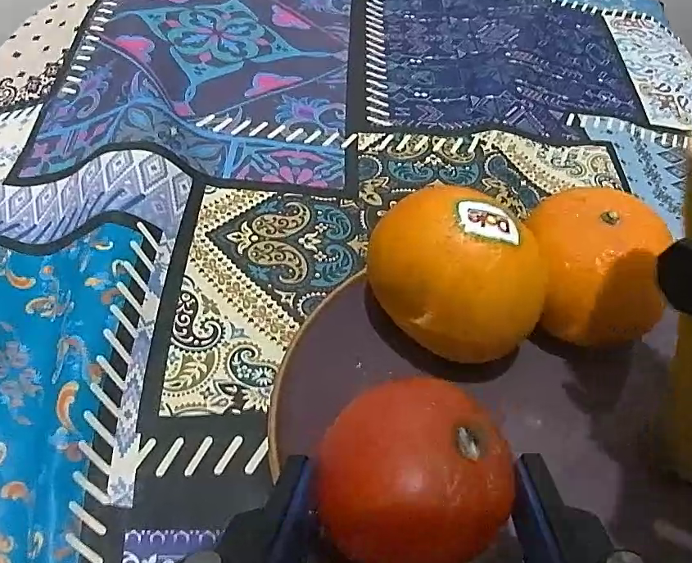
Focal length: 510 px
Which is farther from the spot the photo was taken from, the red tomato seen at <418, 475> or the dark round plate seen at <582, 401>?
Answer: the dark round plate
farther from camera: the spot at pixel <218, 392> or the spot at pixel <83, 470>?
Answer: the spot at pixel <218, 392>
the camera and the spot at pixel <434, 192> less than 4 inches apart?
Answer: no
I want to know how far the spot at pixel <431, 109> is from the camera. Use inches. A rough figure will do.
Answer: ~12 inches
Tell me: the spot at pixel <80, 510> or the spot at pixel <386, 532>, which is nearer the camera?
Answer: the spot at pixel <386, 532>
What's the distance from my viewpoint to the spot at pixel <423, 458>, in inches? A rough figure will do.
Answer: ~3 inches
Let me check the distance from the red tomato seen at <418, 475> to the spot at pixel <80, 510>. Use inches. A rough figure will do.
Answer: ~4 inches
